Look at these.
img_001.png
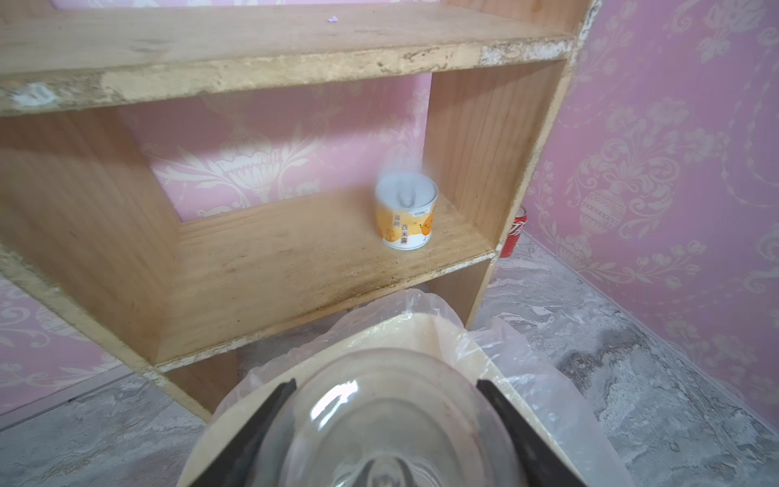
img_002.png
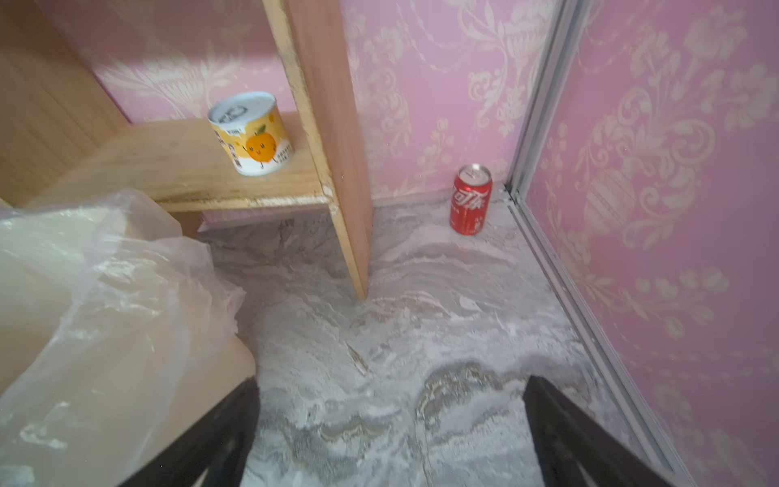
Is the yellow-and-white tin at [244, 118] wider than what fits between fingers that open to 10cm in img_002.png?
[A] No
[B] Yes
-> [A]
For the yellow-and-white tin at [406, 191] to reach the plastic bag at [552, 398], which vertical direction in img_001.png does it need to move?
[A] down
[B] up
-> [A]
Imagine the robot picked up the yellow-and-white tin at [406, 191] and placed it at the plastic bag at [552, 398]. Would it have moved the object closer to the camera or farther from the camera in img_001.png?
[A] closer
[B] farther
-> [A]
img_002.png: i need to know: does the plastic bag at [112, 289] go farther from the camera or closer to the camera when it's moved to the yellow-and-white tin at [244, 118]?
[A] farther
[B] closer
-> [A]
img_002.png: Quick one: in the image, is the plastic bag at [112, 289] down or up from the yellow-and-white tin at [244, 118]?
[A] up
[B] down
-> [B]
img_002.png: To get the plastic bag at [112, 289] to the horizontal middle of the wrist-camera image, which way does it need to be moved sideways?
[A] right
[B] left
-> [A]
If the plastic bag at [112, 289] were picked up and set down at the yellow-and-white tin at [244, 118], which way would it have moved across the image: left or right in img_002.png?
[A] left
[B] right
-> [B]
